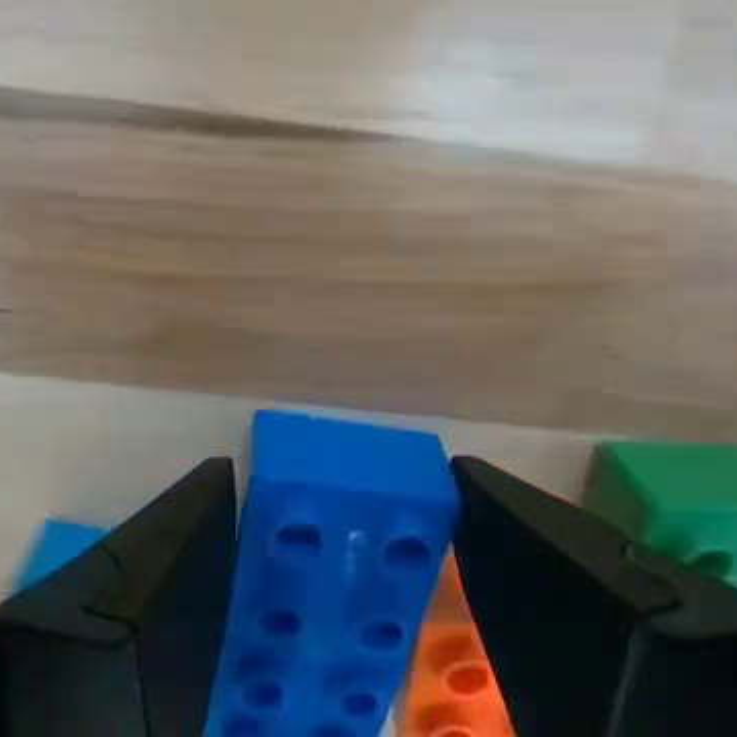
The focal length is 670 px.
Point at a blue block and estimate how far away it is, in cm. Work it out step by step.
Pixel: (349, 510)
Endpoints: (237, 572), (427, 601)
Size in the image = √((427 − 237)² + (601 − 572)²) = 192 px
Real size ≈ 2.8 cm
Distance from the camera = focal length × real size ÷ size in the image = 670 × 2.8 ÷ 192 = 9.8 cm
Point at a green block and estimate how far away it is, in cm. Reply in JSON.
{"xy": [721, 504], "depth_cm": 9.9}
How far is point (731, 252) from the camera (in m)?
0.10
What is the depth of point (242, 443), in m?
0.12
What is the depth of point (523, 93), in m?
0.09
